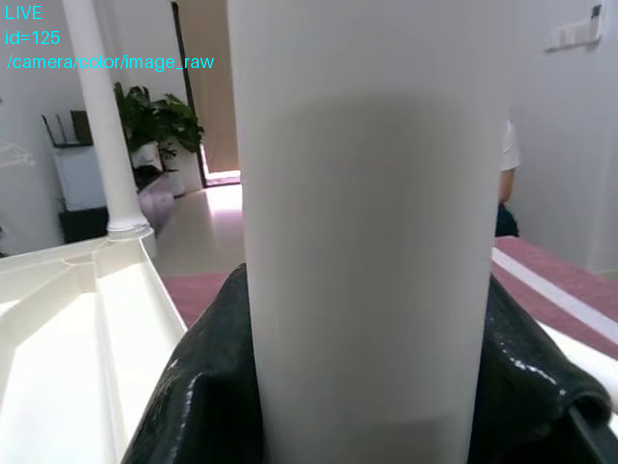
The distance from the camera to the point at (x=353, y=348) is 5.3 cm.
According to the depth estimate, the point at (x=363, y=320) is 5.3 cm from the camera.
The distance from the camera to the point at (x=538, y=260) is 50.1 cm.
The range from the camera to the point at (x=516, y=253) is 53.1 cm.
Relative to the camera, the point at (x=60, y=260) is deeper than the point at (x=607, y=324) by 6.7 cm.
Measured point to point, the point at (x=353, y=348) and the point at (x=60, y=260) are 45.9 cm apart.
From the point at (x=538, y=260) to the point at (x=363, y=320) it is 53.4 cm.
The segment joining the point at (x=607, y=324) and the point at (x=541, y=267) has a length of 13.6 cm.
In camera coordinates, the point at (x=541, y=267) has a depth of 48.1 cm.
